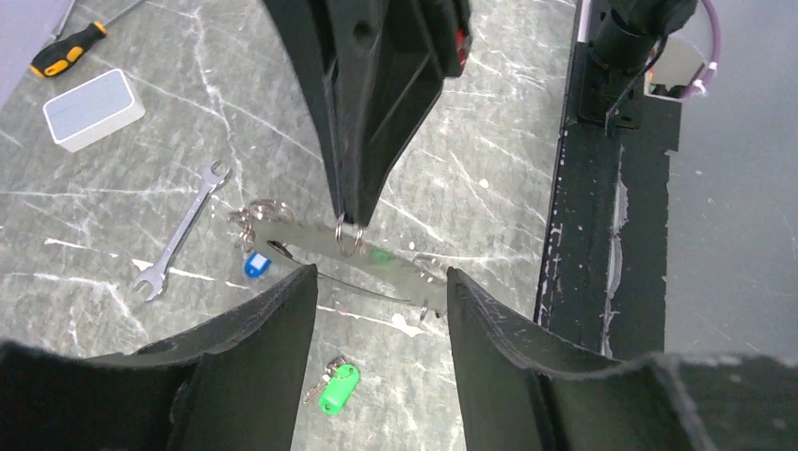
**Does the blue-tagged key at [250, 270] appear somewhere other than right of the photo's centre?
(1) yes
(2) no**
1

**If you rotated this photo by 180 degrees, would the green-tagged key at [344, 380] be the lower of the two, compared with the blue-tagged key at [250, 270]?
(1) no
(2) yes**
1

